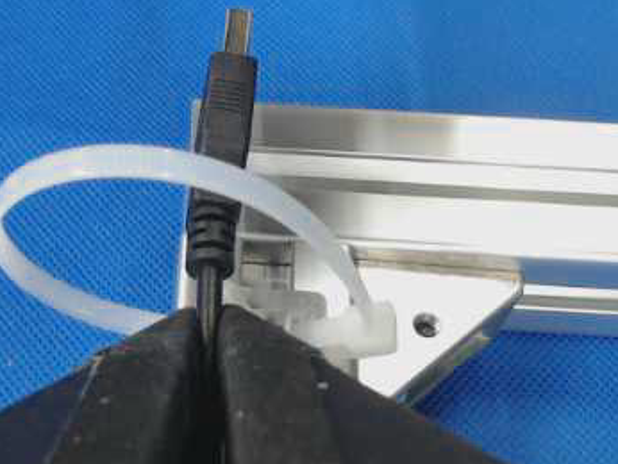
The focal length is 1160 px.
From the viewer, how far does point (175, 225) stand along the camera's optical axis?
0.719ft

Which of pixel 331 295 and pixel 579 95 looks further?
pixel 579 95

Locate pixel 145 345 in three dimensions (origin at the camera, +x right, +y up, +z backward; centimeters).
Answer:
(-1.9, -1.3, -13.3)

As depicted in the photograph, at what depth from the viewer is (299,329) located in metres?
0.179

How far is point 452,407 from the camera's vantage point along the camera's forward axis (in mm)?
205

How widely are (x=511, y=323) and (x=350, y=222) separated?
0.040m

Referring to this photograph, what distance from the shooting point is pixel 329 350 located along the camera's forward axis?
0.173m

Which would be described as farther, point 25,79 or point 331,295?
point 25,79

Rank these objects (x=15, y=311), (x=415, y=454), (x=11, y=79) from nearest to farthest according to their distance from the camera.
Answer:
(x=415, y=454) → (x=15, y=311) → (x=11, y=79)

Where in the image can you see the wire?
(222, 140)

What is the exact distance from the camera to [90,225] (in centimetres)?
21.7

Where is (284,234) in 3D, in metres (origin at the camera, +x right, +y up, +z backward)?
(-0.004, 0.000, -0.189)

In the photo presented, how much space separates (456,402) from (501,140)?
1.82 inches

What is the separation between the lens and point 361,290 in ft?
0.534

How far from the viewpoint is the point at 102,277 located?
212mm

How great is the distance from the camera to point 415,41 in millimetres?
249

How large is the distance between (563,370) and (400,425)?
112 millimetres

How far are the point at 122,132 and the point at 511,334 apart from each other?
0.277ft
